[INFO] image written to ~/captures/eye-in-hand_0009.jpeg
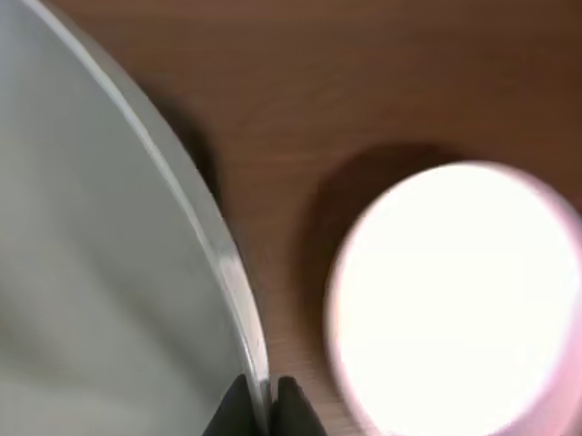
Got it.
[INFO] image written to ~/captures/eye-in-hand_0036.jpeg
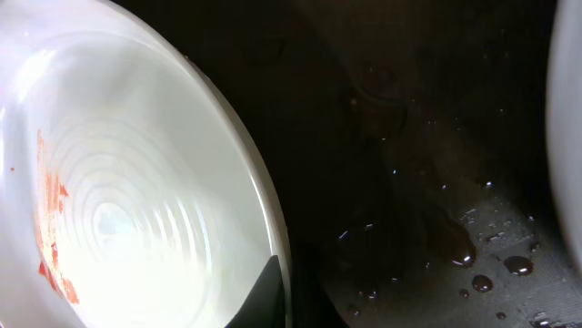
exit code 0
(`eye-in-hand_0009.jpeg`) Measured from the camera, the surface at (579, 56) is 0.380 meters away.
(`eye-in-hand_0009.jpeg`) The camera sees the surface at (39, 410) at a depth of 0.129 meters.
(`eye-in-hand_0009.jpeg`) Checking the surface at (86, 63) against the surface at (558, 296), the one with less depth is the surface at (86, 63).
